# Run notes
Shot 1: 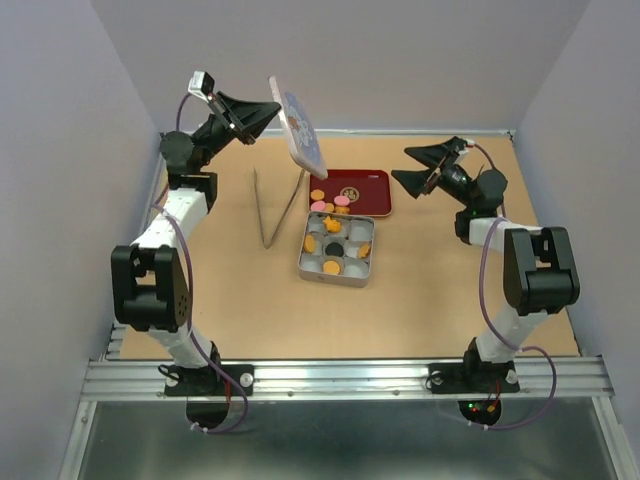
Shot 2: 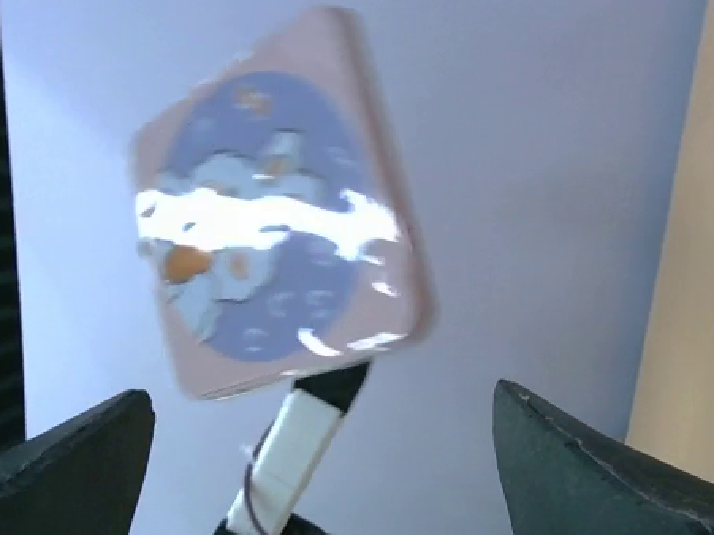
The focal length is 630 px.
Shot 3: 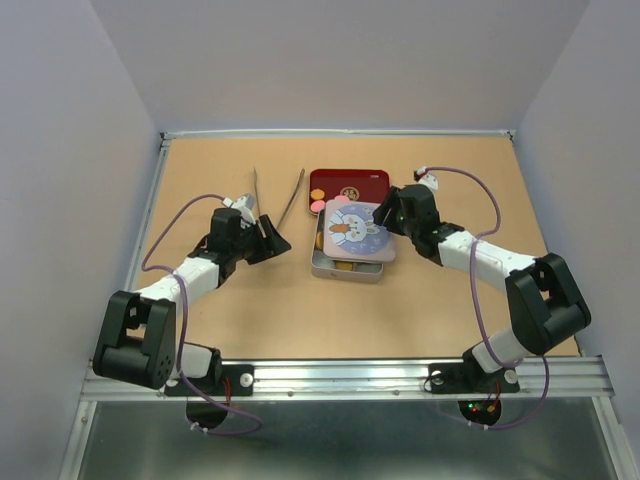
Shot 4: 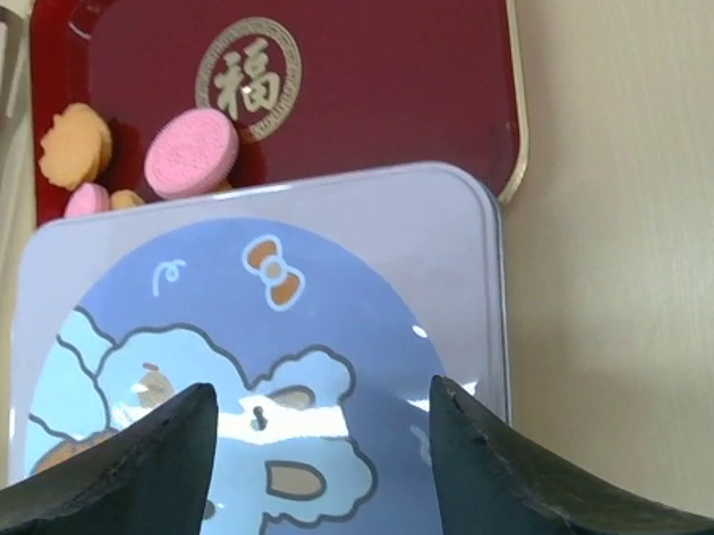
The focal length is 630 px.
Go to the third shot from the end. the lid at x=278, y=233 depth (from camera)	35.3 cm
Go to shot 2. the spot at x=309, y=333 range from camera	33.8 cm
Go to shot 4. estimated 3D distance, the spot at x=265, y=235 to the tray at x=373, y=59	9.9 cm
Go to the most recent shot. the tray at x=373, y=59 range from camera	25.2 cm
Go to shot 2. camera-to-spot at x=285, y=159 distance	35.2 cm
